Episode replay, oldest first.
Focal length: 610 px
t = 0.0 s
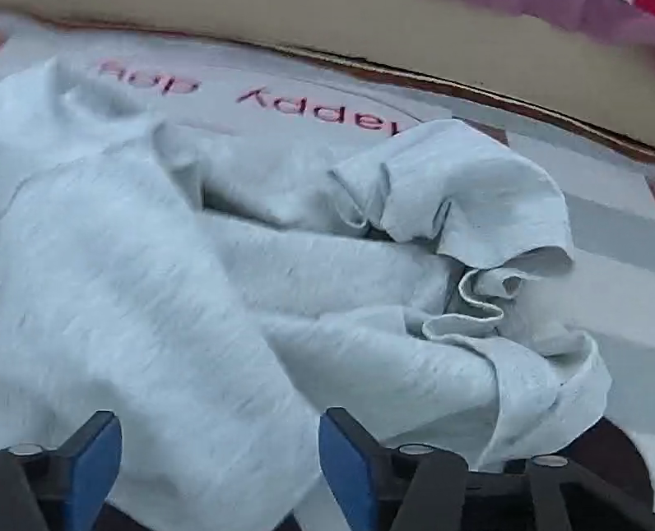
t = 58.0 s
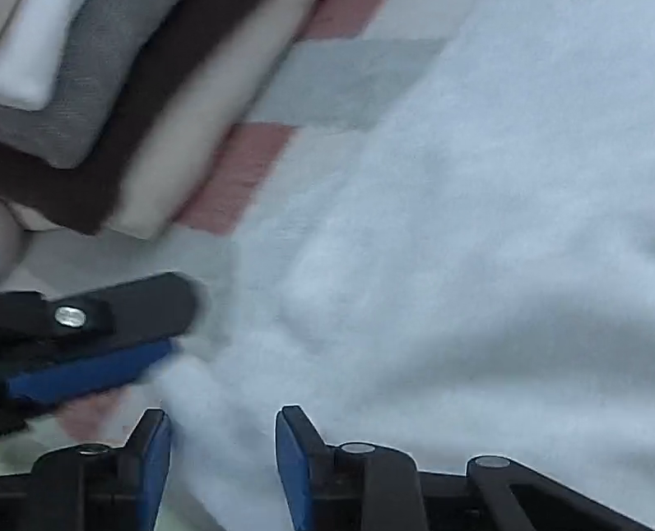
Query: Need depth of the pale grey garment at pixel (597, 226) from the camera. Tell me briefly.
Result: 173 mm, roughly.
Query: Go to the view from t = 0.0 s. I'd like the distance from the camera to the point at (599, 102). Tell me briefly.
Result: 496 mm, roughly.
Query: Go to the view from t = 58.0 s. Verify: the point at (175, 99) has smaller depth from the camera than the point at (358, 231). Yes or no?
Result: No.
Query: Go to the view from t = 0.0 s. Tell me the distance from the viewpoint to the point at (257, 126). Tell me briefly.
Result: Roughly 394 mm.
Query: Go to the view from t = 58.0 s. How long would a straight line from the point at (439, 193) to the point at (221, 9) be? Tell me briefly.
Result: Just about 153 mm.
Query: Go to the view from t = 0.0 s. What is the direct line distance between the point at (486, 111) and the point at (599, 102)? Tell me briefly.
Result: Roughly 118 mm in a straight line.
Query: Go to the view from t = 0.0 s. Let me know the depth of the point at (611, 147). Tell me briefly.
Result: That's 493 mm.
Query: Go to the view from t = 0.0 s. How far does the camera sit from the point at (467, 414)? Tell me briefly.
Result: Depth: 189 mm.
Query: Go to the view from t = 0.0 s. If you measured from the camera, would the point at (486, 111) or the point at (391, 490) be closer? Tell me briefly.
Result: The nearer one is the point at (391, 490).
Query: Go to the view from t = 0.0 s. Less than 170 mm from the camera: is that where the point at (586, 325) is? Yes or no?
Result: No.
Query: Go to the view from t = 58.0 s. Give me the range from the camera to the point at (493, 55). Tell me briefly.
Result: I'd say 233 mm.
